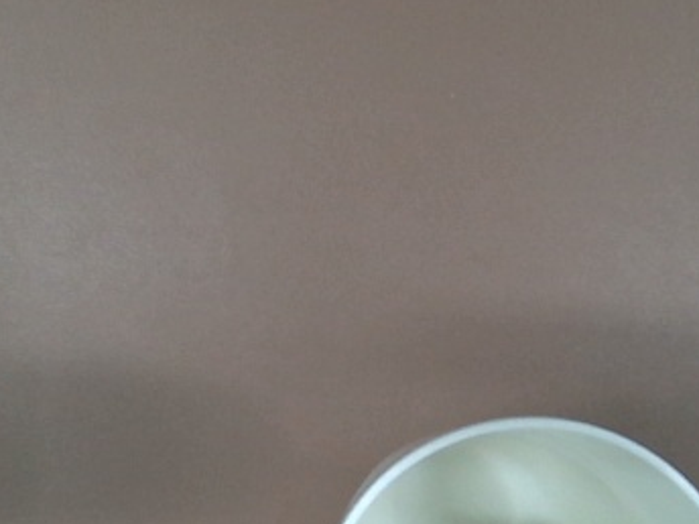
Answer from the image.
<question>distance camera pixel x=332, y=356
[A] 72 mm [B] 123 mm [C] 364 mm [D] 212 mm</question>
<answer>[C]</answer>
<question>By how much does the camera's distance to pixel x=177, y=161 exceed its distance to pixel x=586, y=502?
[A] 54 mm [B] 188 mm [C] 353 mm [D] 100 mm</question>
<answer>[B]</answer>
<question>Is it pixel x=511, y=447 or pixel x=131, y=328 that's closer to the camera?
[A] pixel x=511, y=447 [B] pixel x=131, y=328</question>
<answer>[A]</answer>
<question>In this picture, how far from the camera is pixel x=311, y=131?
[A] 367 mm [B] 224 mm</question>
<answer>[A]</answer>
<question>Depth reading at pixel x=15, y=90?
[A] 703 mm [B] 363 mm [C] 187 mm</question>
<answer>[B]</answer>
